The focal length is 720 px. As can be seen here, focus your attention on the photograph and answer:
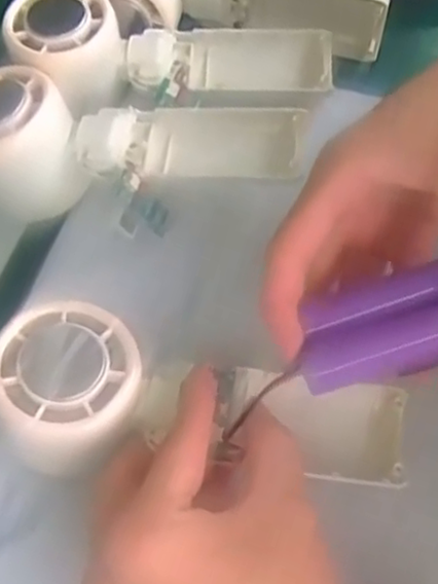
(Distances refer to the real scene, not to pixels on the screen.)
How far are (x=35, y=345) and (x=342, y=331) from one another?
0.114 meters

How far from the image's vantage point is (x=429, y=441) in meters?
0.298

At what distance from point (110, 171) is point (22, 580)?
0.586 feet

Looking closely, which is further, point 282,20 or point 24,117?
point 282,20

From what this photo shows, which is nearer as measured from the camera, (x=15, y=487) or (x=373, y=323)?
(x=373, y=323)

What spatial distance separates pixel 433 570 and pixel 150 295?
0.576 feet

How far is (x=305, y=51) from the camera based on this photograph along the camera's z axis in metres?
0.388

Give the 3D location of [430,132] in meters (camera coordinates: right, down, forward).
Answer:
(0.072, -0.055, 0.243)

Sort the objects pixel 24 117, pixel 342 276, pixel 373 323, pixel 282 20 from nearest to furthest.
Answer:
pixel 373 323 < pixel 342 276 < pixel 24 117 < pixel 282 20

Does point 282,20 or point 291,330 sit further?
point 282,20

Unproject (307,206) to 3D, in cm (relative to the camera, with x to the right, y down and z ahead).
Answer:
(3.1, -3.0, 25.0)

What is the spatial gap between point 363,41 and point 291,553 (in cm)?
28.9

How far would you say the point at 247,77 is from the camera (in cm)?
40.3

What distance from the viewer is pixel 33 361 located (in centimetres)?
26.8

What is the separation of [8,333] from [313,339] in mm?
114

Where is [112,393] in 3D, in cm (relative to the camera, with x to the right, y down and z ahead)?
(-3.9, 3.7, 26.6)

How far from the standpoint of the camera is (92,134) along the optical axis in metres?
0.340

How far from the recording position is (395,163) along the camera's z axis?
244mm

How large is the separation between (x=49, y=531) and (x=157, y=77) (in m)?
0.224

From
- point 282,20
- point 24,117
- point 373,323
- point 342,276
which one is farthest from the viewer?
point 282,20

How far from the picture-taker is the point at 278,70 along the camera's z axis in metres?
0.398

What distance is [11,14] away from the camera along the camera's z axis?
362mm

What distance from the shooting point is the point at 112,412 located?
263 mm
